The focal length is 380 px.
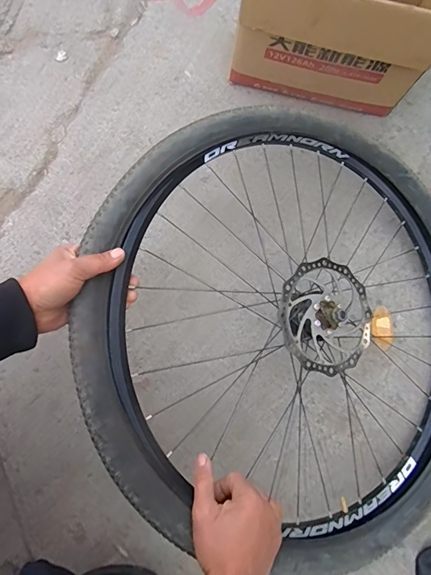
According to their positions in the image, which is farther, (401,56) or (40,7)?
(40,7)

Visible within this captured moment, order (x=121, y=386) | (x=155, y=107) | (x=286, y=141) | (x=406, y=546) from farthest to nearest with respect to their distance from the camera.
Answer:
(x=155, y=107), (x=406, y=546), (x=286, y=141), (x=121, y=386)

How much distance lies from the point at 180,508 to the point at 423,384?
1.445 ft

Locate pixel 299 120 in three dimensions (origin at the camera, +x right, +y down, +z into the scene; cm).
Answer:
(12.4, -25.0, 53.8)

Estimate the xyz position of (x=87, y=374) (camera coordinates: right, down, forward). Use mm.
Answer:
(-138, 91, 420)

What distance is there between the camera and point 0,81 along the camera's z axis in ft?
2.36

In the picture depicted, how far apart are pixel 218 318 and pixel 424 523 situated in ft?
1.45

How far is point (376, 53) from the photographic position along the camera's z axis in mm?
588

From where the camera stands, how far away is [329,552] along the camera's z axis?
50.5cm

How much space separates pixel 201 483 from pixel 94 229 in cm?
31.5

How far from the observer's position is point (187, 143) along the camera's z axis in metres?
0.48

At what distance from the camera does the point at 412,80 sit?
25.34 inches

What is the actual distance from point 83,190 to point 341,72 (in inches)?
20.53

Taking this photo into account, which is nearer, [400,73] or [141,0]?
[400,73]

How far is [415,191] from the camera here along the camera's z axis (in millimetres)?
619

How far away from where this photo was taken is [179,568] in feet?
1.95

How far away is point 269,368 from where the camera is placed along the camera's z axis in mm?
650

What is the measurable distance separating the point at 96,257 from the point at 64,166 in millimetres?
364

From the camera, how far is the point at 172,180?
48.6cm

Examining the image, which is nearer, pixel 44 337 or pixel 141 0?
pixel 44 337

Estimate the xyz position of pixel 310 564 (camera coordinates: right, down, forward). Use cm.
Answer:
(11.3, 32.6, 49.2)

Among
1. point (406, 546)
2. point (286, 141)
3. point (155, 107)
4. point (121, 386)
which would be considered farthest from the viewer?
point (155, 107)

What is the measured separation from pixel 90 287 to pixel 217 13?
0.71m
